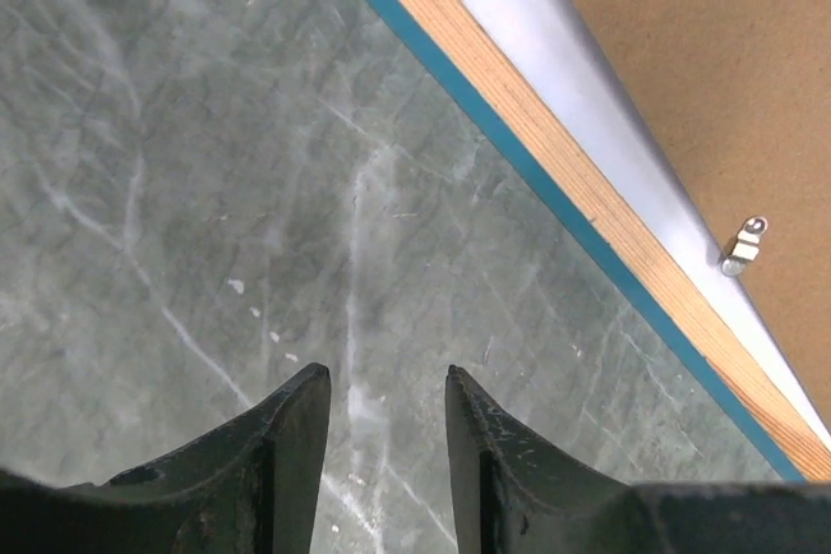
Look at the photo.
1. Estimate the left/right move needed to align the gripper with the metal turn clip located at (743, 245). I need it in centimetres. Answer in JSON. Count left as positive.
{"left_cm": -12.6}
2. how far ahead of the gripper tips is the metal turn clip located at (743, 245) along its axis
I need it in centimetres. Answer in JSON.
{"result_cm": 6.3}
